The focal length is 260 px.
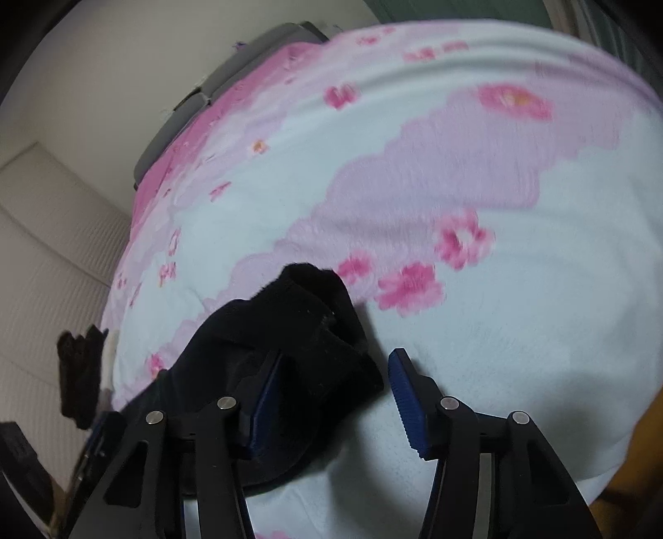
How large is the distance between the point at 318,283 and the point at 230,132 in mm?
669

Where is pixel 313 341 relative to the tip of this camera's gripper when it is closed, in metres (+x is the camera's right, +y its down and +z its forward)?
(-0.012, -0.010, -0.009)

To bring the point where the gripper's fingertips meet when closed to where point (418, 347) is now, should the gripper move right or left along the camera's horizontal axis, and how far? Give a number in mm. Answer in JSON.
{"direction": "right", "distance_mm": 44}

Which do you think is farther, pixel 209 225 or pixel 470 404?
pixel 209 225

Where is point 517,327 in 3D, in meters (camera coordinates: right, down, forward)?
(0.090, 0.021, 0.103)

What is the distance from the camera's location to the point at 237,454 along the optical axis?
6.3cm

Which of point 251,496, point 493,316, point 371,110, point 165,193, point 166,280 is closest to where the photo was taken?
point 493,316

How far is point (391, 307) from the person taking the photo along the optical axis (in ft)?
0.52

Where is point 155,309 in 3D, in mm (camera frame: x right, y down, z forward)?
(-335, 44, 388)

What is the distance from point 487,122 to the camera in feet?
0.52

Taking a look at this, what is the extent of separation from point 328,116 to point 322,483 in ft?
1.32

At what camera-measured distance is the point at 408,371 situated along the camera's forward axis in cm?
9.7

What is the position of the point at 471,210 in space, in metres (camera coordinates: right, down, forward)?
(0.092, -0.050, 0.150)

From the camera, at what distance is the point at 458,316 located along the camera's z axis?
0.413 ft

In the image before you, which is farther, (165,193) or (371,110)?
(165,193)

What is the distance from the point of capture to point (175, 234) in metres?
0.42

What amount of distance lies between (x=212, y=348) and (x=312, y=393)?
3.72 inches

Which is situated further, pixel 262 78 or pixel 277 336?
pixel 262 78

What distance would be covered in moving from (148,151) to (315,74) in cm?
185.8

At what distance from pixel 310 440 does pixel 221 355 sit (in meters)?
0.09

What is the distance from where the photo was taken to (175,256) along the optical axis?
1.262ft

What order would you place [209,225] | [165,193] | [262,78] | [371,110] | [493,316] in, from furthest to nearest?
[262,78] > [165,193] > [209,225] > [371,110] > [493,316]

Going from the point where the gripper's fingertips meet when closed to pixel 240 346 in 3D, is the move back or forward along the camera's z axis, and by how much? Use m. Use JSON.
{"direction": "forward", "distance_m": 0.022}

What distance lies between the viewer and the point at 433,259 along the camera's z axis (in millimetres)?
157

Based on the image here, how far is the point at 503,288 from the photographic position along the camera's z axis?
0.12 m

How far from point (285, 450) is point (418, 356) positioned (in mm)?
88

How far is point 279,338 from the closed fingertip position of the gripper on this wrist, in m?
0.03
